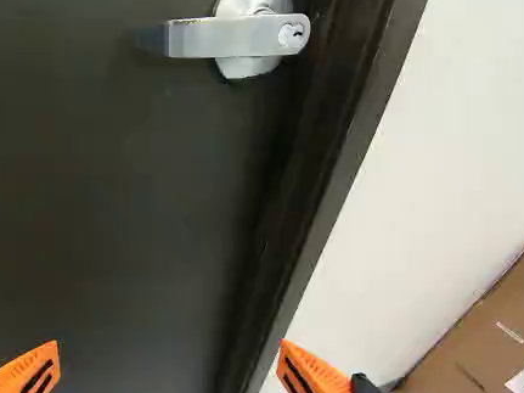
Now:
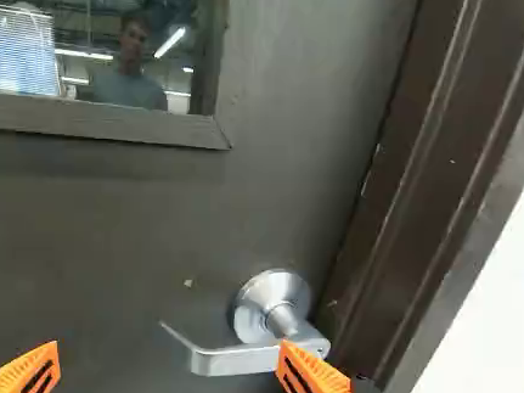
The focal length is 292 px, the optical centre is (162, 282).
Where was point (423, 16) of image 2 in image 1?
out of view
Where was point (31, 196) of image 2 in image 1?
out of view
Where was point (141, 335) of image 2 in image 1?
[116, 60]
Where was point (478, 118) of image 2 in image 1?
out of view
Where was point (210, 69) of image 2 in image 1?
out of view
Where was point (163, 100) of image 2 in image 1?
out of view
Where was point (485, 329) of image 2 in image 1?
[463, 31]
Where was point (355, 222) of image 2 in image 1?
out of view
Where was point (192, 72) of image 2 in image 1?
out of view
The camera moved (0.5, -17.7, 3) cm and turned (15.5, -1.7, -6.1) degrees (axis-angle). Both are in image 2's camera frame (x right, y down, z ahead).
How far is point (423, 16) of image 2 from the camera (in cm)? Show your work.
Same point in image 1: out of view, so can't triangulate
Depth by eye ≈ 20.4 cm
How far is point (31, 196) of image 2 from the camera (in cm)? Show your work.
Same point in image 1: out of view, so can't triangulate
Depth by eye ≈ 20.5 cm
